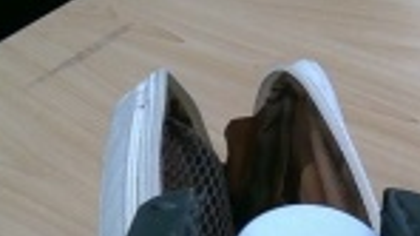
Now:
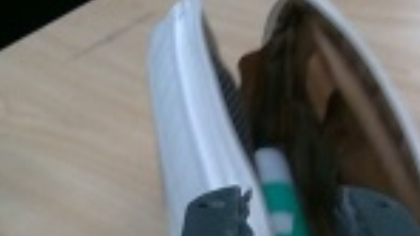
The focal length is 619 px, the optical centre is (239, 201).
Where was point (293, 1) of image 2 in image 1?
[285, 77]
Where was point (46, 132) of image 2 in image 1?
[0, 179]
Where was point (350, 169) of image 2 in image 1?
out of view
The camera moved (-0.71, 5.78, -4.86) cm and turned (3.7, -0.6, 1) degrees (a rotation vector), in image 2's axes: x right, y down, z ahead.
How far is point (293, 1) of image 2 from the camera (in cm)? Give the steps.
In image 1: (285, 77)
Lens distortion: small
Corrected for the turn = (285, 77) rotated by (-3.7, 0.6, -1) degrees = (289, 117)
Parallax in y = 117 − 1 = 116 px
Pixels from centre = 117 − 201 = -84 px
Depth = (focal length × move down − pixels from centre × move ahead) / parallax = (619 × 5.78 − (-84) × (-4.86)) / 116 = (3577.82 − 408.24) / 116 = 3169.58 / 116 = 27.3 cm
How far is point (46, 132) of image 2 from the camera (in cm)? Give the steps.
In image 1: (0, 179)
Lens distortion: small
Corrected for the turn = (0, 179) rotated by (-3.7, 0.6, -1) degrees = (7, 223)
Parallax in y = 223 − 132 = 91 px
Pixels from centre = 223 − 201 = 22 px
Depth = (focal length × move down − pixels from centre × move ahead) / parallax = (619 × 5.78 − 22 × (-4.86)) / 91 = (3577.82 − (-106.92)) / 91 = 3684.74 / 91 = 40.5 cm
